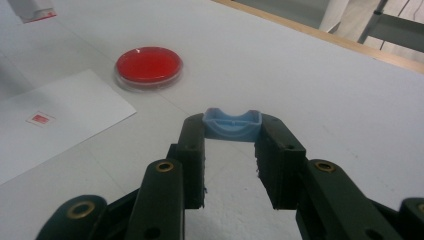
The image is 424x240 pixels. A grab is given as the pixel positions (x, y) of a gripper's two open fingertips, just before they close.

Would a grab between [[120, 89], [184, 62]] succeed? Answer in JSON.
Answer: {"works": true}

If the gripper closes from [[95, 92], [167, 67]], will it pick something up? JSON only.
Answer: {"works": false, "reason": "finger_hits_object"}

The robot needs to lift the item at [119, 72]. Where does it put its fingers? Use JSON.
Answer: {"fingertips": [[111, 74], [186, 67]]}

